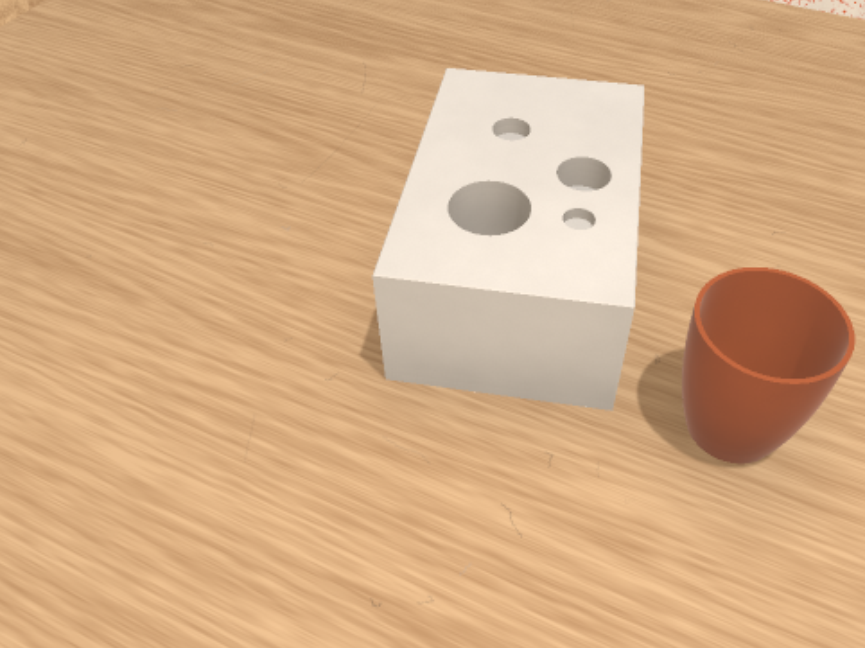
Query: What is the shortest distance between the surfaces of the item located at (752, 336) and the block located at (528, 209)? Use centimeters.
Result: around 2.1 cm
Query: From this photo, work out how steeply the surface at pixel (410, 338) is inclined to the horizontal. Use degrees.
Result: around 90°
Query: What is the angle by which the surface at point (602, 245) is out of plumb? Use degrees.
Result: around 90°
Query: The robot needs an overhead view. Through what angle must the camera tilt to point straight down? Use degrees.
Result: around 41°
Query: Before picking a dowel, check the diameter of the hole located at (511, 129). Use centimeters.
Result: around 1.8 cm
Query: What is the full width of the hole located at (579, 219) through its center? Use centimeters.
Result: around 1.3 cm
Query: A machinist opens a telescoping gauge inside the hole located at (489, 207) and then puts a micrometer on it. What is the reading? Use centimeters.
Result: around 3.5 cm
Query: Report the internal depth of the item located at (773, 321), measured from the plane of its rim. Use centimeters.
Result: around 6.3 cm
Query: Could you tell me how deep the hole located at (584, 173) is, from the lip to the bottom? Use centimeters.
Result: around 1.6 cm
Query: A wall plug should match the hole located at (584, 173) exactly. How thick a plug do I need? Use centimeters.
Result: around 2.4 cm
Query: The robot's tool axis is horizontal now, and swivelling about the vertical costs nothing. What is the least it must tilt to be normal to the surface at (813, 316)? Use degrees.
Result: around 2°
